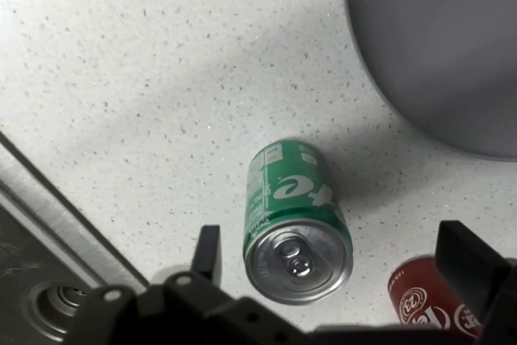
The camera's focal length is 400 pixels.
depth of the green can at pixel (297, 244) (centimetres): 19.4
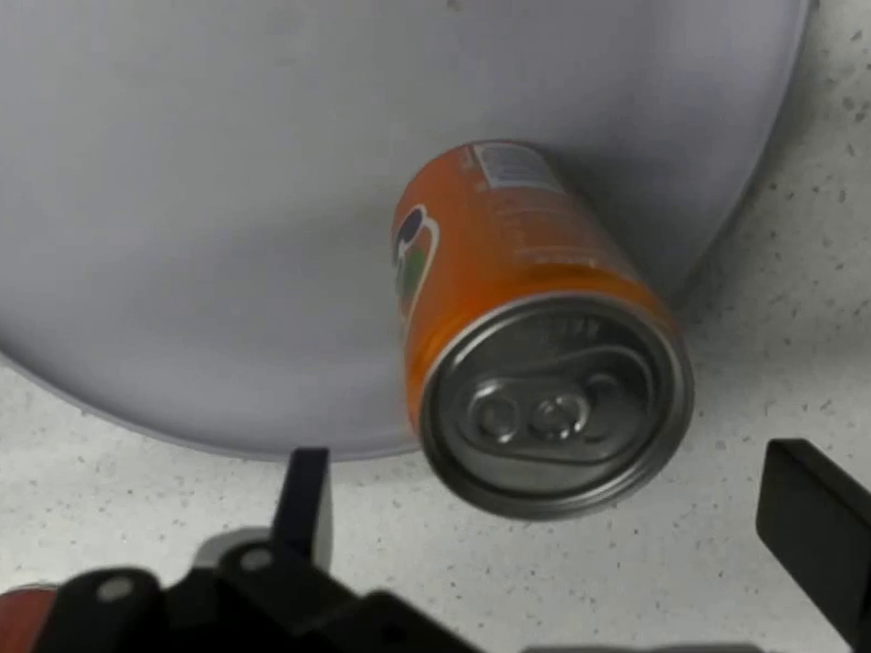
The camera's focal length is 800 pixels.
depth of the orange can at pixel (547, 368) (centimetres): 15.4
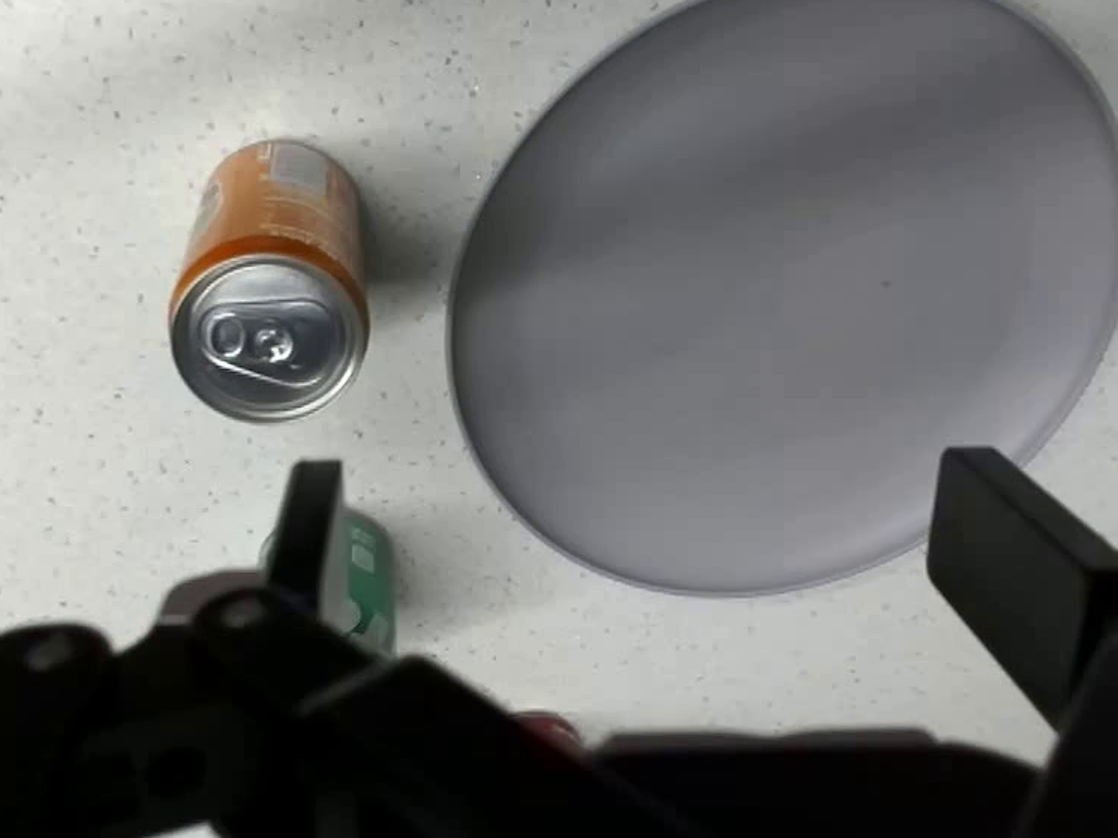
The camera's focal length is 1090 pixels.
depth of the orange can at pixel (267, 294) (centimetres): 30.0
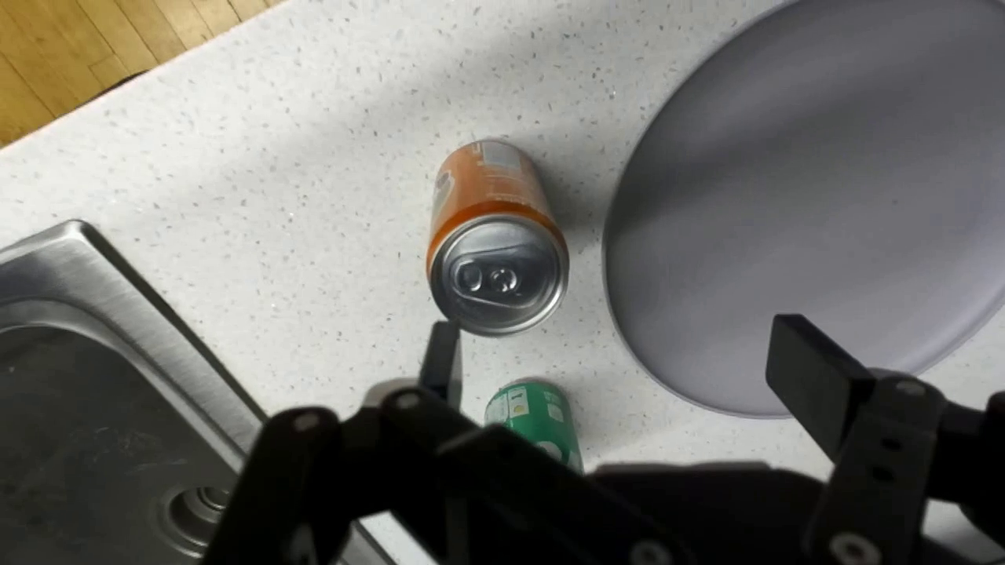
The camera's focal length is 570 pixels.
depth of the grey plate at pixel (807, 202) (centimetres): 32.7
